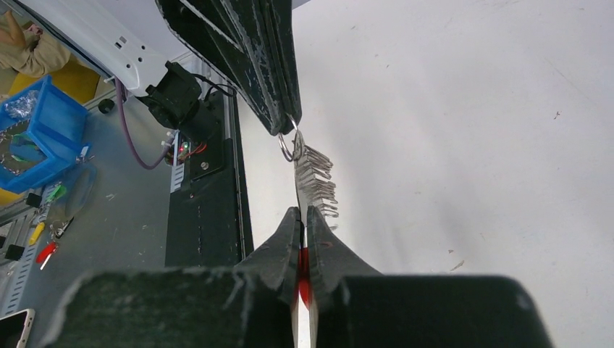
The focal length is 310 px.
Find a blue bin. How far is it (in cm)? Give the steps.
Position in the image: (56, 127)
Endpoints: (44, 77), (44, 184)
Apparent size = 184 − 77 = 107 px
Real size ≈ 25.5 cm
Distance = focal length × real size ÷ apparent size = 310 × 25.5 ÷ 107 = 73.9 cm
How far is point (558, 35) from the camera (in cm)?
40.8
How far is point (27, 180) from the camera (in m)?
0.693
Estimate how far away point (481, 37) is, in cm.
45.5
